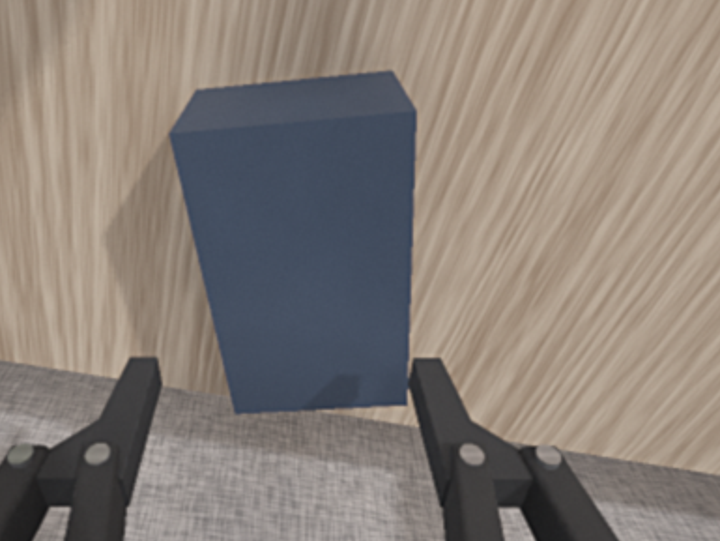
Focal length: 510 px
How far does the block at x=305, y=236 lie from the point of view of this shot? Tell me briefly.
About 12.7 centimeters.

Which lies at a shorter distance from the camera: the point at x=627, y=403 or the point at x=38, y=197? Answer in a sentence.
The point at x=38, y=197 is nearer.

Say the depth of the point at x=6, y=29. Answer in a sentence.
I'd estimate 12.1 centimeters.

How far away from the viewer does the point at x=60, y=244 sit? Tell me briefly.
About 16.0 centimeters from the camera.

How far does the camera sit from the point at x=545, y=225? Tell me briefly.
Approximately 17.5 centimeters.

